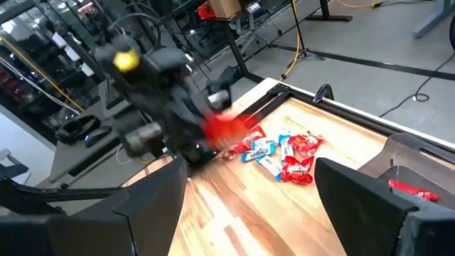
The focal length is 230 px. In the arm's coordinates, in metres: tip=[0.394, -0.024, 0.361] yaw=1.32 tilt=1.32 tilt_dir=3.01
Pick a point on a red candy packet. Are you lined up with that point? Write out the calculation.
Red candy packet: pixel (296, 169)
Where the gripper would land if lowered vertically: below the image
Error right in the image ≈ -0.012 m
Error up in the image ≈ 0.290 m
Image right, in the arm's axes = (cos(yaw), sin(yaw)) = (cos(1.32), sin(1.32)) = (0.248, 0.969)
Image up, in the arm's axes = (-sin(yaw), cos(yaw)) = (-0.969, 0.248)
Move = error right × image right + error up × image up = -0.012 × (0.248, 0.969) + 0.290 × (-0.969, 0.248) = (-0.284, 0.060) m
Goal = tip + move = (0.394, -0.024) + (-0.284, 0.060) = (0.110, 0.036) m
Distance to move = √((-0.284)² + 0.060²) = 0.290 m
Lined up (within 0.02 m)? 0.290 ≥ 0.02, so no
